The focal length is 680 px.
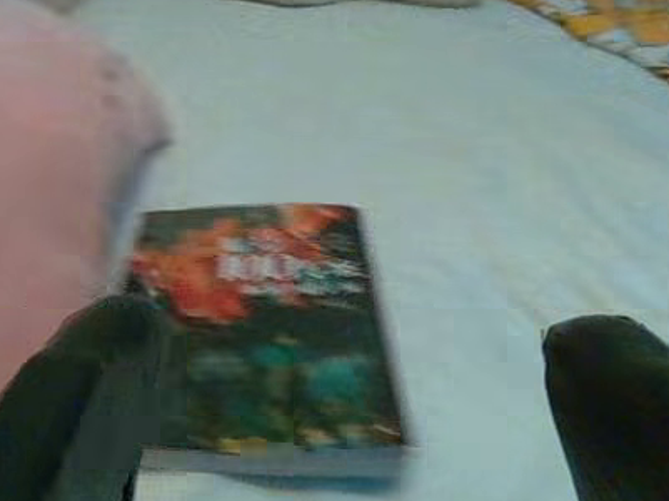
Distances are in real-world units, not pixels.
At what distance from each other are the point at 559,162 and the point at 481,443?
386 millimetres

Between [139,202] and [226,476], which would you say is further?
[139,202]

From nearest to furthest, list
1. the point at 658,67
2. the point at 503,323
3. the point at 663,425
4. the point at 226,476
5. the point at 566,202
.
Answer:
1. the point at 663,425
2. the point at 226,476
3. the point at 503,323
4. the point at 566,202
5. the point at 658,67

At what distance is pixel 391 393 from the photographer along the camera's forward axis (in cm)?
31.2

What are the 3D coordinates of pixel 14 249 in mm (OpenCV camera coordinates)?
(-134, 0, 276)

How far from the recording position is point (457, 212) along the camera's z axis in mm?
530

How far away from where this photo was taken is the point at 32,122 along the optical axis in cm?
34.0

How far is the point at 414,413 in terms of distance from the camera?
0.34m

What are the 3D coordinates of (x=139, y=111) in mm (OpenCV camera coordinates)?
(-139, -99, 482)

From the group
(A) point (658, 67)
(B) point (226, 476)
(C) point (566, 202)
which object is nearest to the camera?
(B) point (226, 476)

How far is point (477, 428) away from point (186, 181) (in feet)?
1.03

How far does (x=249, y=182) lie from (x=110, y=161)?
162 mm

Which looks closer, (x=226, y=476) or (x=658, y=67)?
(x=226, y=476)

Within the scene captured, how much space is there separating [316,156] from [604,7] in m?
0.83

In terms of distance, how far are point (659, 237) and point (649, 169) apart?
14.4 centimetres

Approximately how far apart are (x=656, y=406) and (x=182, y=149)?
55.8 centimetres

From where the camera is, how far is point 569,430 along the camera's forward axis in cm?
9.7

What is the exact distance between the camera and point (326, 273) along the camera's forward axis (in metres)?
0.39

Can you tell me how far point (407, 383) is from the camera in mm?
355

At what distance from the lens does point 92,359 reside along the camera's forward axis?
74 mm

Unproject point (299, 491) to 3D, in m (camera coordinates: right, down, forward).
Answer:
(-0.015, 0.104, 0.287)

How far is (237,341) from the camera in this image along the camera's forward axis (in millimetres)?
340

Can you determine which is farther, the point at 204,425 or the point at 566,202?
the point at 566,202
